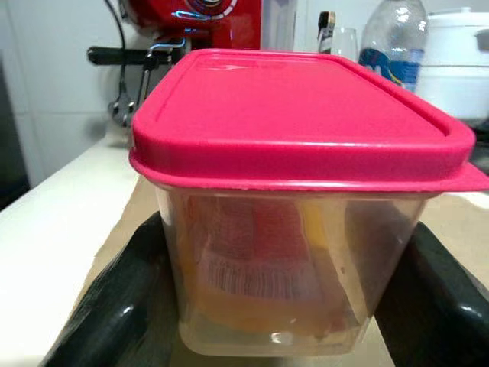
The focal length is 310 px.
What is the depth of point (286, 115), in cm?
6.5
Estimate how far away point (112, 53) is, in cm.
48.6
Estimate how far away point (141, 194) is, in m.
0.315
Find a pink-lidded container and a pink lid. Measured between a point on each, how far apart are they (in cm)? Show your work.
Pink-lidded container: pixel (294, 166), depth ≈ 5.3 cm
Pink lid: pixel (257, 120), depth ≈ 6.2 cm
Difference in the image plane ≈ 1.1 cm
Depth difference = 6.2 − 5.3 = 0.9 cm
Straight-line distance = √(difference in the image plane² + depth difference²) = √(1.1² + 0.9²) = 1.4 cm
